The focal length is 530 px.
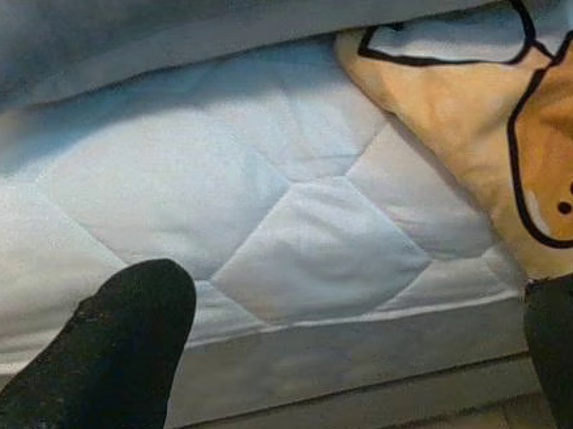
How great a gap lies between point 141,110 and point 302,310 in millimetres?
164

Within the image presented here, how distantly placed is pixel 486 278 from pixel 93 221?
0.859ft

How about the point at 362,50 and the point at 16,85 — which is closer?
the point at 16,85

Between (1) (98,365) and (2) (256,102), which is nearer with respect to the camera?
(1) (98,365)

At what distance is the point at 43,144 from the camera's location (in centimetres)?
33.2

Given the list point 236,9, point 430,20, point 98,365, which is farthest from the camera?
point 430,20

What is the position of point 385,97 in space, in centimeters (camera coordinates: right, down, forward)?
(5.9, -7.0, 32.2)

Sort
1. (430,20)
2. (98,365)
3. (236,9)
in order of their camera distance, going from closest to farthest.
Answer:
(98,365) → (236,9) → (430,20)

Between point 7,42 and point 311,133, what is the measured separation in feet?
0.55

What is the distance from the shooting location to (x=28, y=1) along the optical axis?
10.31 inches

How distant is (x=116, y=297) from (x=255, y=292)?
0.26 m

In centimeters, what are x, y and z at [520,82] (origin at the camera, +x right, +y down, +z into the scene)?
(13.0, -7.3, 29.7)

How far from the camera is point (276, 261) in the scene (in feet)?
1.10

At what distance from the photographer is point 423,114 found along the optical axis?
30.9 centimetres

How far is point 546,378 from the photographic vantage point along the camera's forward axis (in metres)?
0.09

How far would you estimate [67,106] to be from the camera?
0.34 metres

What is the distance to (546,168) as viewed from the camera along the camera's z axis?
0.31 m

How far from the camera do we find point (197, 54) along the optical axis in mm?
320

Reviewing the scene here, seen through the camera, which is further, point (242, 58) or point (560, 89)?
point (242, 58)

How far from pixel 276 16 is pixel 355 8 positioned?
0.146 feet

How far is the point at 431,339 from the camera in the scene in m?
0.45

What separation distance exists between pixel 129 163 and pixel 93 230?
45 mm

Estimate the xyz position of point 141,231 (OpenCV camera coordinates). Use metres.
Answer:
(-0.085, 0.010, 0.322)
